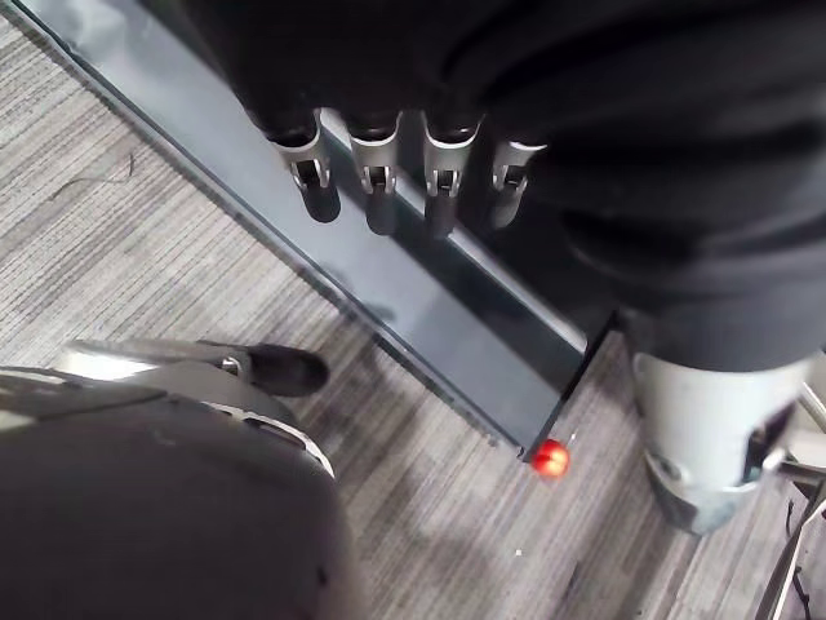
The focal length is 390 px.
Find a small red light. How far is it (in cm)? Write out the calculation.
Location: (551, 459)
Edge pixels: (543, 474), (562, 445)
Size in the image = sqrt((562 - 543)^2 + (474 - 445)^2) = 35 px
True size ≈ 5.7 cm
Distance = focal length * true size / size in the image = 390 * 5.7 / 35 = 63.5 cm
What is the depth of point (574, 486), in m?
0.699
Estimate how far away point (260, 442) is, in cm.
18.0
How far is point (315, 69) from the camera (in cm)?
7.2
